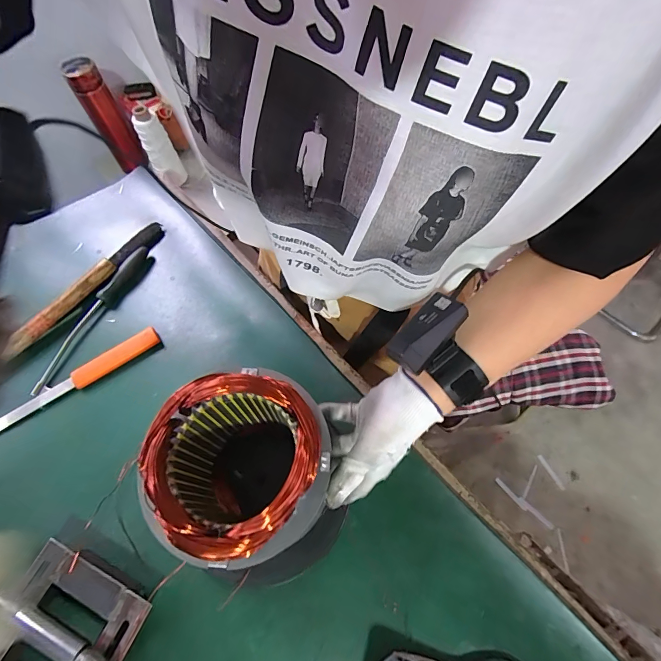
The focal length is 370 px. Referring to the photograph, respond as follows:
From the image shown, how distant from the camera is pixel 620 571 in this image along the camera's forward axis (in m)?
1.095

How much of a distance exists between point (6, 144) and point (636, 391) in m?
1.681

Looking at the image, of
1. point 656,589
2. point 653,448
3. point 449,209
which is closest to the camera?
point 449,209

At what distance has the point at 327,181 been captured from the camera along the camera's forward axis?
21.7 cm

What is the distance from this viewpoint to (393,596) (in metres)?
0.377

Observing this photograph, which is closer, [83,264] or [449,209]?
[449,209]

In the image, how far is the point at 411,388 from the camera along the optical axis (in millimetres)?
321

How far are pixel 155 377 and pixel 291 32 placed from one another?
0.459 m

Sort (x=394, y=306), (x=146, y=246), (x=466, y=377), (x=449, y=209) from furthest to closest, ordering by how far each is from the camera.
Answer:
1. (x=146, y=246)
2. (x=394, y=306)
3. (x=466, y=377)
4. (x=449, y=209)

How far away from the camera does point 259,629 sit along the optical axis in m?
0.381

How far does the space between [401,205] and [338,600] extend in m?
0.391

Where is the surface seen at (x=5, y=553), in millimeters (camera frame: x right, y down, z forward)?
(-147, 101, 169)

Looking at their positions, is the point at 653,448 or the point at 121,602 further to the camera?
the point at 653,448

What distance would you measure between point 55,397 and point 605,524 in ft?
4.853

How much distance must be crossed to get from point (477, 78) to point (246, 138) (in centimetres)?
11.8

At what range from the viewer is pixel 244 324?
1.766ft

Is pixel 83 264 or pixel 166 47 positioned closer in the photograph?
pixel 166 47

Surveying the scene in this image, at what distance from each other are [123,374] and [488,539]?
497 mm

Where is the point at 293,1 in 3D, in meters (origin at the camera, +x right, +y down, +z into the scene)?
(-0.017, -0.148, 0.168)

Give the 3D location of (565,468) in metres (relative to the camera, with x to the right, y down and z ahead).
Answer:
(0.746, 0.439, 1.188)

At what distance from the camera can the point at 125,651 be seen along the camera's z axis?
353mm

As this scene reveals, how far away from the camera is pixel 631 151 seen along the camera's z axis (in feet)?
0.624

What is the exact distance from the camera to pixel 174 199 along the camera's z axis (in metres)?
0.648
